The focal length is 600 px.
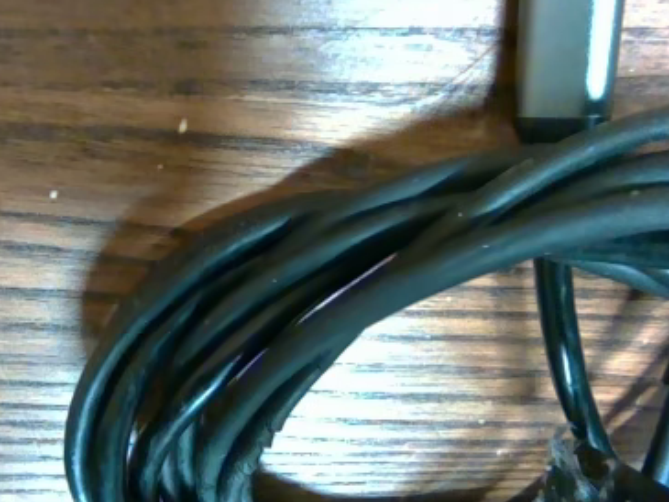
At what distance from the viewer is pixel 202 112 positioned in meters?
0.075

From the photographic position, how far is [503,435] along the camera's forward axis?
113mm

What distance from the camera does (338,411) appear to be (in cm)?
10.2

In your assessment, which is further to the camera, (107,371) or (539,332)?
(539,332)

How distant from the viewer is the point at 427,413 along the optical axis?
106mm

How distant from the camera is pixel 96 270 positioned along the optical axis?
3.18 inches

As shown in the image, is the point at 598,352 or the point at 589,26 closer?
the point at 589,26

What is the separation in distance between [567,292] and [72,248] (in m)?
0.071

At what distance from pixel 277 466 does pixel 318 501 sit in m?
0.012

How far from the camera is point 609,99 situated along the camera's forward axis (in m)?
0.077

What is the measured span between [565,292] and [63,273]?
0.238 ft

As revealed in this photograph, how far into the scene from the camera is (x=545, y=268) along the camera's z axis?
0.090 meters

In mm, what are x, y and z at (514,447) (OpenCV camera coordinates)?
(33, 37, 115)

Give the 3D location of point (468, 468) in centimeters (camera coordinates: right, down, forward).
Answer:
(2.5, 4.1, 11.5)

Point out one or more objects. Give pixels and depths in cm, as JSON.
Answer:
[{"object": "silver plug", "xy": [570, 24], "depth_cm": 7.4}]

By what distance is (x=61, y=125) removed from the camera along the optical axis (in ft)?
0.234

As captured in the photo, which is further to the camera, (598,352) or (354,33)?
(598,352)

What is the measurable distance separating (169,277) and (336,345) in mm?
24
